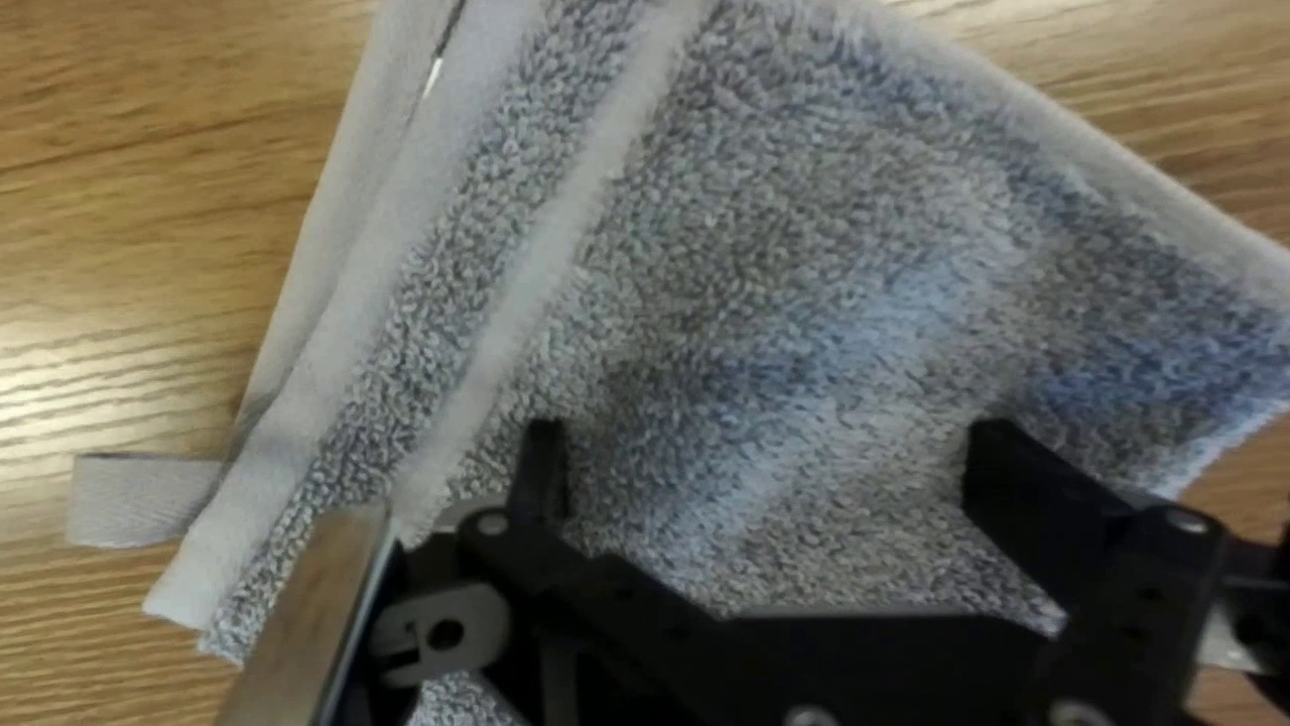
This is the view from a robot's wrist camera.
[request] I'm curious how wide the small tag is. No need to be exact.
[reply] Just about 22 mm.
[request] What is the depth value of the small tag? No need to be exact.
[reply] It's 171 mm away.
